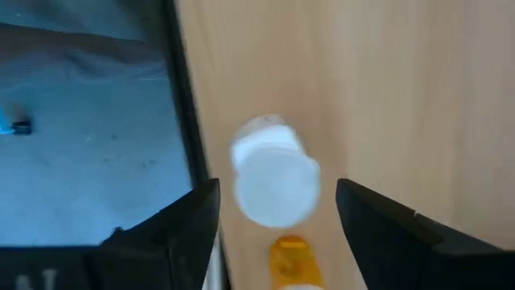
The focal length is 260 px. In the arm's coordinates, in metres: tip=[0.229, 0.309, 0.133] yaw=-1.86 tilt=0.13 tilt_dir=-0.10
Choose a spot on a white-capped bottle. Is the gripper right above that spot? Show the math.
White-capped bottle: at (273, 179)
Spot straight below the gripper: (281, 179)
Error right in the picture ~ -0.004 m
Error up in the picture ~ 0.000 m
Picture right, in the arm's axes = (cos(yaw), sin(yaw)) = (cos(-1.86), sin(-1.86)) = (-0.285, -0.958)
Picture up, in the arm's axes = (-sin(yaw), cos(yaw)) = (0.958, -0.285)
Move = error right * picture right + error up * picture up = -0.004 * (-0.285, -0.958) + 0.000 * (0.958, -0.285) = (0.001, 0.004) m
Goal = tip + move = (0.229, 0.309) + (0.001, 0.004) = (0.230, 0.313) m
Distance to move = sqrt(0.001**2 + 0.004**2) = 0.004 m
Lined up (within 0.02 m)? 0.004 < 0.02, so yes
